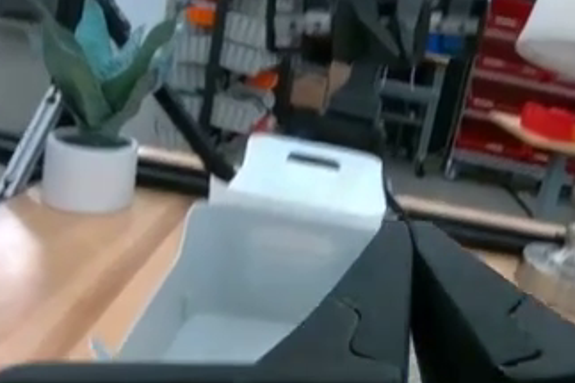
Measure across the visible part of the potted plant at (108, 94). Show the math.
Actual size ~ 22.2 cm
Edge pixels: (106, 18), (111, 210)
Size in the image = sqrt((111 - 106)**2 + (210 - 18)**2) = 192 px
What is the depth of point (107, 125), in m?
0.620
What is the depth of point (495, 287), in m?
0.076
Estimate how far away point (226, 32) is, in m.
2.496
